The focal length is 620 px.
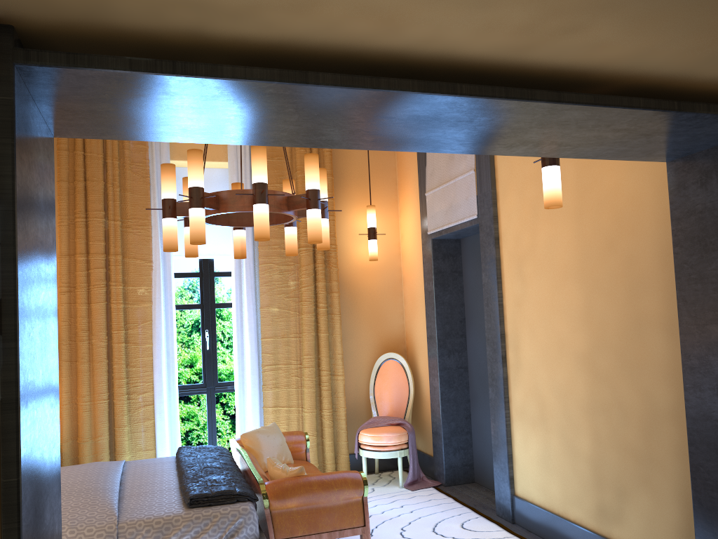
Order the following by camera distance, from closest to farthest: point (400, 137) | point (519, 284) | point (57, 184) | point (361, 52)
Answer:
point (361, 52)
point (400, 137)
point (519, 284)
point (57, 184)

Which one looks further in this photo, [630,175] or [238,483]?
[238,483]

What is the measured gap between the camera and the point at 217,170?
5.99m

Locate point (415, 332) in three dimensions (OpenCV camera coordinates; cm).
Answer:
(54, 48, 600)

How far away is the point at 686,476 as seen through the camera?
9.68ft

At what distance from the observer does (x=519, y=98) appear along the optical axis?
183 cm

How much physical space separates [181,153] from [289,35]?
174 inches

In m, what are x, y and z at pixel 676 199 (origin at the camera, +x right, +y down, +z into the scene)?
(1.37, -0.36, 2.68)

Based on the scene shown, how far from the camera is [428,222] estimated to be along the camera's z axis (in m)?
5.53

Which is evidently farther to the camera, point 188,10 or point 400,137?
point 400,137

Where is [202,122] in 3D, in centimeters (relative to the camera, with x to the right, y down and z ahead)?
(-48, -49, 190)

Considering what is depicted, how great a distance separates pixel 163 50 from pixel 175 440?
175 inches

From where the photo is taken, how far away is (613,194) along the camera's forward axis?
3.37 m

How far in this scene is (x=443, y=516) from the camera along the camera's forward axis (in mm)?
4558

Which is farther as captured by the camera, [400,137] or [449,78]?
[400,137]

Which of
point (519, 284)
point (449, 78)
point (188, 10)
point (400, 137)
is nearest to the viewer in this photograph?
point (188, 10)

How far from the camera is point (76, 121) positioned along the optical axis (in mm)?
1833

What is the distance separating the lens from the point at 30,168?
158cm

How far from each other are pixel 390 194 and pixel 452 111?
14.4 ft

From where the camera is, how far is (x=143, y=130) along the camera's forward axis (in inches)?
76.4

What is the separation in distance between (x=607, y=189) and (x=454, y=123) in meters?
1.74

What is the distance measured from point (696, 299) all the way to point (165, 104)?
2.21 m

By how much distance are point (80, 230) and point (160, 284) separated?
78 cm
